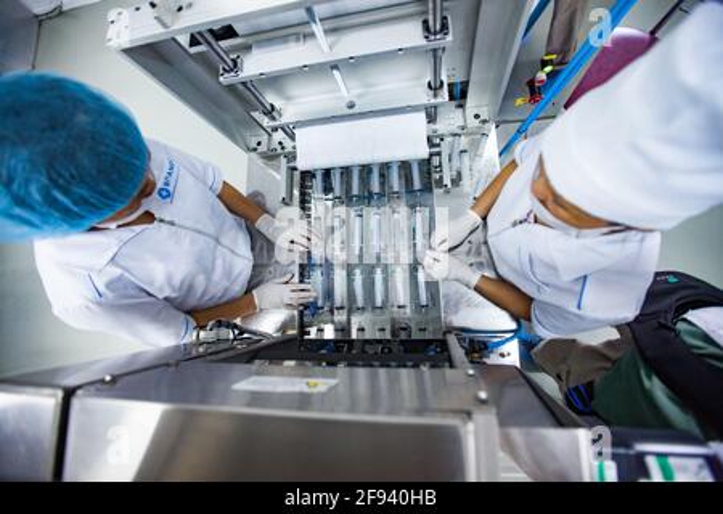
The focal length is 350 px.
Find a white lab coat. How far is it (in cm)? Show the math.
Location: (153, 259)
Edge pixels: (58, 317), (230, 214)
Span in the image = √((230 - 58)² + (317 - 214)²) = 200 px
Real span ≈ 42.0 cm
Distance from the camera = focal length · real span / span in the image = 350 · 42.0 / 200 = 73.5 cm
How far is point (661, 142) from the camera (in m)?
0.347
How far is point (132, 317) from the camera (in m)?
0.703
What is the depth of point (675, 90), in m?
0.327
